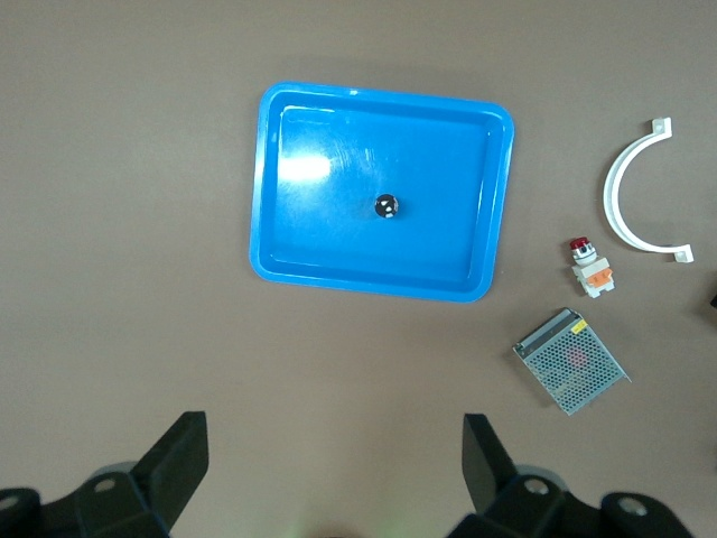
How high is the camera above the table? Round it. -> 61 cm
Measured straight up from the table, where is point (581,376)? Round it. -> 4 cm
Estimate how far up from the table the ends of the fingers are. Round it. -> 46 cm
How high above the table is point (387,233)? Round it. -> 0 cm
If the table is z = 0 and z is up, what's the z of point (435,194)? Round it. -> 0 cm
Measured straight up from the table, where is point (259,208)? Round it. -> 2 cm
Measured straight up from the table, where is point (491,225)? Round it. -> 3 cm
